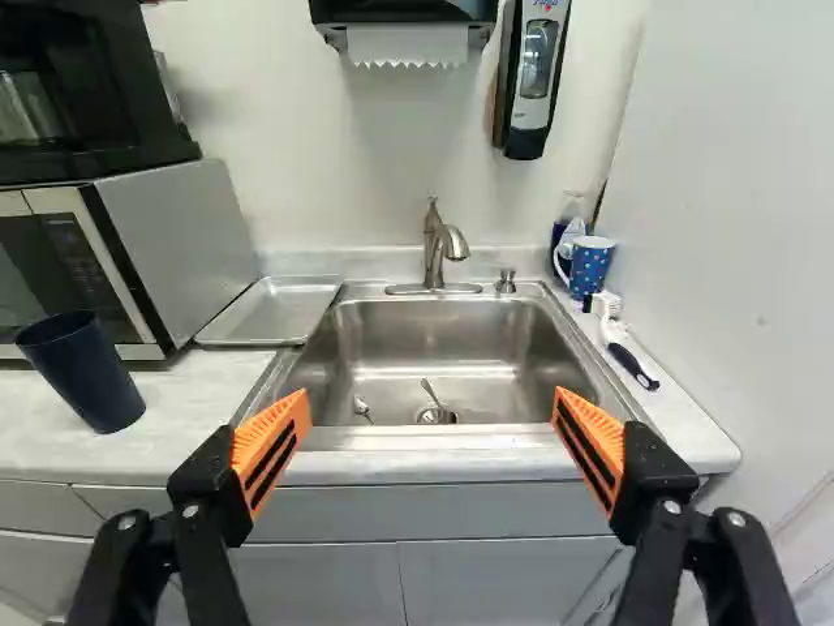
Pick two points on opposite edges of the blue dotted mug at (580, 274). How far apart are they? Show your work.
Physical span ≈ 13.7 cm
Opposite edges: (573, 296), (594, 236)
Span in the image = √((594 - 573)² + (296 - 236)²) = 64 px
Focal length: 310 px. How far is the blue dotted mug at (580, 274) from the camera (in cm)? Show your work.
Depth = focal length × physical span / span in the image = 310 × 13.7 / 64 = 66.4 cm
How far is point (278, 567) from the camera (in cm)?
48.9
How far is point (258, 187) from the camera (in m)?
0.750
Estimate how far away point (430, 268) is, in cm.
73.0
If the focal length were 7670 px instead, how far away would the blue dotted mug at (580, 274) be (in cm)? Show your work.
Depth = focal length × physical span / span in the image = 7670 × 13.7 / 64 = 1641.9 cm
